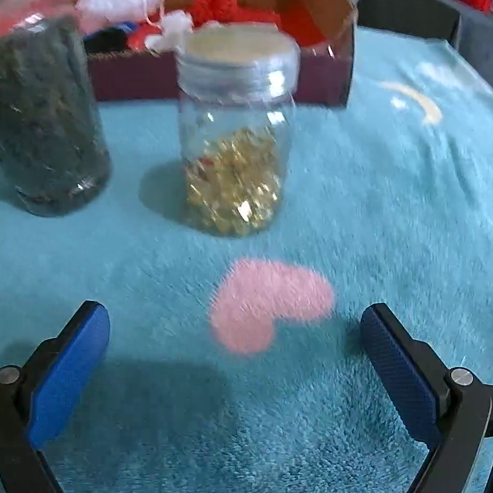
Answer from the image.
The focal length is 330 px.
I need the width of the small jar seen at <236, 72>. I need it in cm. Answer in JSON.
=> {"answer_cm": 4.0}
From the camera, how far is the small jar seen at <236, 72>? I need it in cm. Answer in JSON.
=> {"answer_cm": 8.9}
